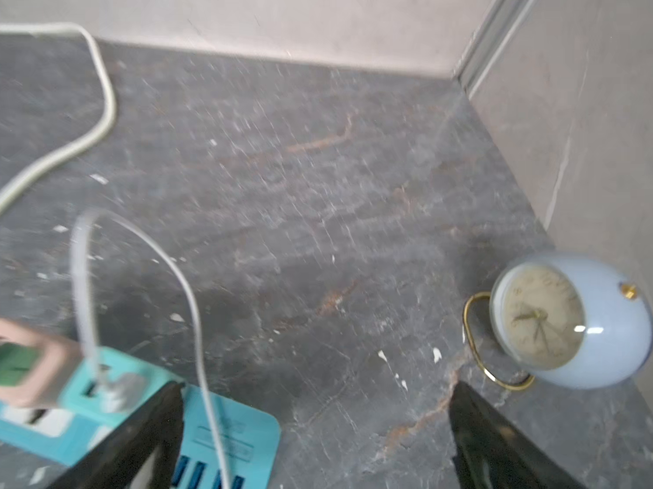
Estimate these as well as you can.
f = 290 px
is the clock at pixel (571, 319) on the gripper's right side
(1) Yes
(2) No
(1) Yes
how much further forward from fingertips to the clock at pixel (571, 319)
(1) 0.301 metres
(2) 0.165 metres
(3) 0.550 metres
(4) 0.090 metres
(4) 0.090 metres
